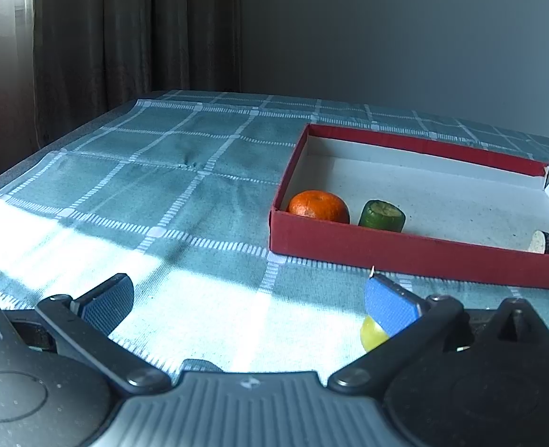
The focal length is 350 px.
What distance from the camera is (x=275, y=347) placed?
0.567ft

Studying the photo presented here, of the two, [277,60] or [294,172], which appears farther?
[277,60]

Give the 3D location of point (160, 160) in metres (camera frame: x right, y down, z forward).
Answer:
(-0.119, -0.065, 0.352)

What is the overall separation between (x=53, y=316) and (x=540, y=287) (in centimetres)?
29.0

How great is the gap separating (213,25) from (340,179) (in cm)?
97.4

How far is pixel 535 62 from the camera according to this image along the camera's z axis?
82.1 cm

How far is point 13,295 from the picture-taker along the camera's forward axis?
0.572ft

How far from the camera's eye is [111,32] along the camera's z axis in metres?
0.68

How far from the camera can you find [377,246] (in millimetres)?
216

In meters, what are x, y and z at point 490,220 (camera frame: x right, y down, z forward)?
(0.202, 0.001, 0.287)

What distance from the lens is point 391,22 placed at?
3.210ft

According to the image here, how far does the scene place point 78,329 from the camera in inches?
3.01

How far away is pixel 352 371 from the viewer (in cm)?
6.6

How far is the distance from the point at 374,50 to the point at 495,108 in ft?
1.51

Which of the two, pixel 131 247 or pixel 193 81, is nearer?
pixel 131 247

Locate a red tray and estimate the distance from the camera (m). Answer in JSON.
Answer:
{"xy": [439, 257], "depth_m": 0.210}

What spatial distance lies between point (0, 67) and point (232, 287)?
2.322 ft

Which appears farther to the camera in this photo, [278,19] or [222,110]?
[278,19]
